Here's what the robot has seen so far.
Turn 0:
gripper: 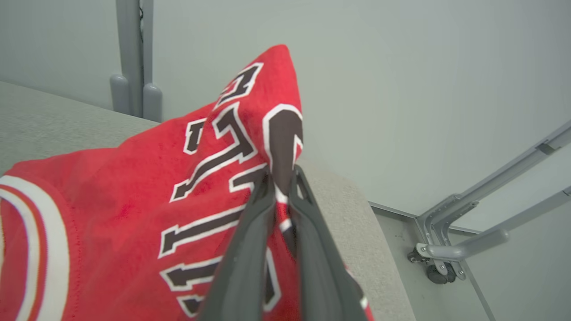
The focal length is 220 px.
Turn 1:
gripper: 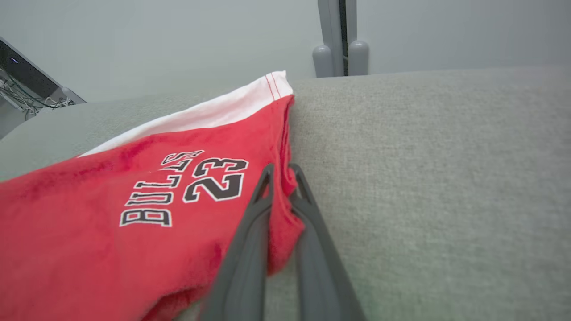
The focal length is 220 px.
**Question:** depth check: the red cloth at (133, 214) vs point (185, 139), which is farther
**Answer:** point (185, 139)

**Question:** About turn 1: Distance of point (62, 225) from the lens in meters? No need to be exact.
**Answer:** 0.14

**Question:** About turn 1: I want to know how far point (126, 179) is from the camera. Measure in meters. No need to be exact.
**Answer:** 0.15

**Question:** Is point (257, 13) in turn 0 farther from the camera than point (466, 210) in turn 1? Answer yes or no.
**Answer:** yes

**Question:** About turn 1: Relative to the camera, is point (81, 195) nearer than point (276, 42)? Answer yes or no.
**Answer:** yes

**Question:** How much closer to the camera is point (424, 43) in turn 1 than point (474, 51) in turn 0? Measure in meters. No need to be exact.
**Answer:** 0.06

